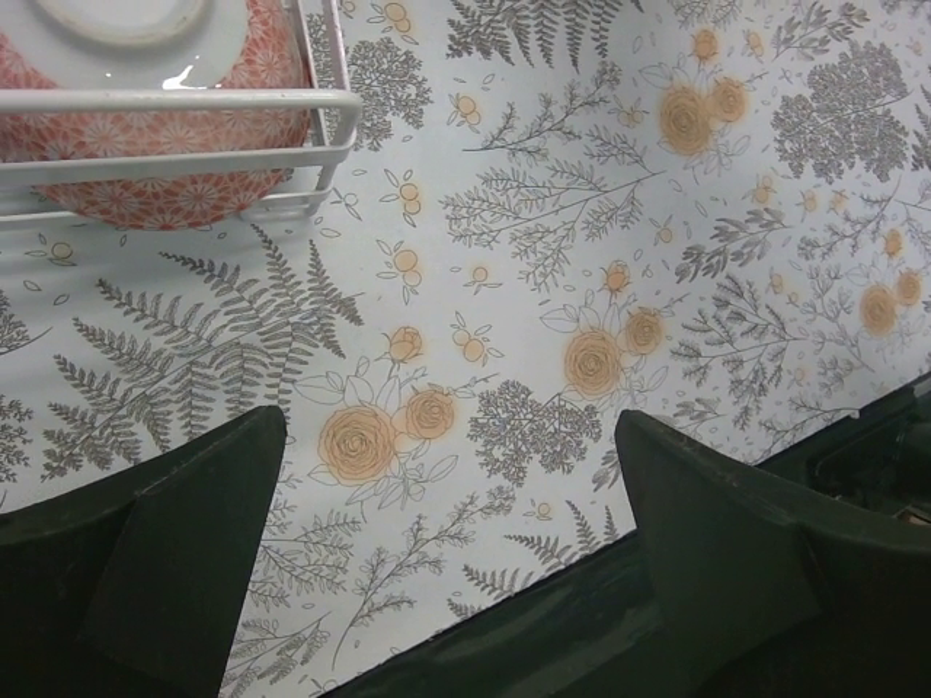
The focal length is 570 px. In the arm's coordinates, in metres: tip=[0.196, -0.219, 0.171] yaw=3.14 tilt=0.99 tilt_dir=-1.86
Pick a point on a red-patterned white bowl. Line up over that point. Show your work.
Red-patterned white bowl: pixel (73, 44)
Spot straight below the gripper: (336, 403)
Offset right in the image: about -0.097 m
Offset up in the image: about 0.106 m
Image right, in the arm's axes = (cos(yaw), sin(yaw)) = (cos(3.14), sin(3.14)) = (-1.000, 0.002)
Image up, in the arm's axes = (-sin(yaw), cos(yaw)) = (-0.002, -1.000)
Move = offset right * image right + offset up * image up = -0.097 * (-1.000, 0.002) + 0.106 * (-0.002, -1.000) = (0.097, -0.106) m
New position = tip + move = (0.196, -0.219) + (0.097, -0.106) = (0.293, -0.325) m
Length of the move = sqrt(0.097^2 + (-0.106)^2) = 0.144 m
Already lined up (within 0.02 m)? 0.144 >= 0.02, so no
